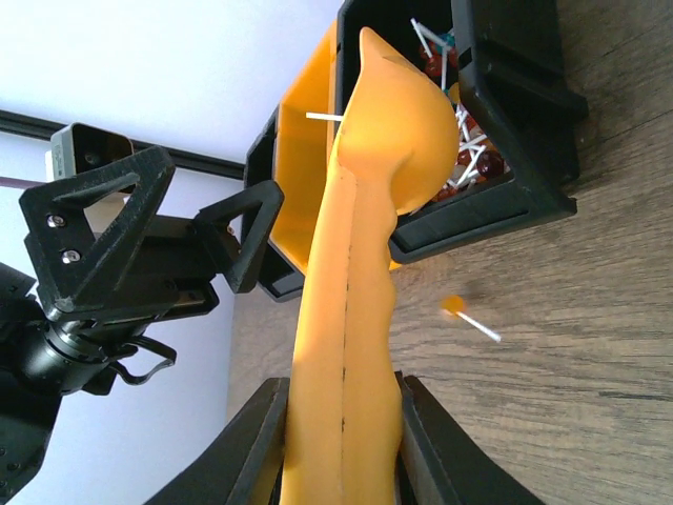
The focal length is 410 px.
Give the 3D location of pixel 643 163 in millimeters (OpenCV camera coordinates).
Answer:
(131, -38, 172)

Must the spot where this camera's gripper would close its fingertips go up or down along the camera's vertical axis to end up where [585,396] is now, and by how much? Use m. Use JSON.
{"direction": "down", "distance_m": 0.029}

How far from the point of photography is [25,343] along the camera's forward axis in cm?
26.2

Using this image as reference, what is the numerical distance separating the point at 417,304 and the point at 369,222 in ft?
0.628

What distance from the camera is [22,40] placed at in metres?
0.569

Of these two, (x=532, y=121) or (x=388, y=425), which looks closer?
(x=388, y=425)

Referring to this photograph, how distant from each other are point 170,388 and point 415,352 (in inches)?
25.01

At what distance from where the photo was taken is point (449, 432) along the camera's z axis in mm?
66

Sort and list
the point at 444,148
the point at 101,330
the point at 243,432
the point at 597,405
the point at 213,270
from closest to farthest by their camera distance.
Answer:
the point at 243,432 < the point at 444,148 < the point at 597,405 < the point at 101,330 < the point at 213,270

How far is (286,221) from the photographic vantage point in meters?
0.366

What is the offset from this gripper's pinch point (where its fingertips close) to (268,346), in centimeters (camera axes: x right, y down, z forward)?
(-9.4, 9.8, 48.2)

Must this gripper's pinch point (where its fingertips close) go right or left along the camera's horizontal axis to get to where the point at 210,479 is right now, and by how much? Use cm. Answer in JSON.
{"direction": "left", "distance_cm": 1.8}

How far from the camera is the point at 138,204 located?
18.4cm

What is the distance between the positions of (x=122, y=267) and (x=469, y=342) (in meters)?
0.195

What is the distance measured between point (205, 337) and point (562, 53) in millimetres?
769

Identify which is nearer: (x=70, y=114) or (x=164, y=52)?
(x=164, y=52)

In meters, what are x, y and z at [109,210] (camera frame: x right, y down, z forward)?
(-0.130, -0.024, 0.235)

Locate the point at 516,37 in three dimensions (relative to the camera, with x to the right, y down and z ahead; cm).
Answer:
(7.8, -9.2, 17.5)

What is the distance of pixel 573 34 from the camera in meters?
0.208

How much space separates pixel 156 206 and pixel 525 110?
171 mm

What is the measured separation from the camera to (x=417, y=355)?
28.7cm

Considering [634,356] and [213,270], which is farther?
[213,270]

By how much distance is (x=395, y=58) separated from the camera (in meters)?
0.161

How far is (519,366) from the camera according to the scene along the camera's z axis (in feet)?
0.698

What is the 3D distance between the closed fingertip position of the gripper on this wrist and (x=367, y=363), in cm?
1.3

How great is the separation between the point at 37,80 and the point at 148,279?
62.8 cm

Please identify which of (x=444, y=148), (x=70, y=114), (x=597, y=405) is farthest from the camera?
(x=70, y=114)
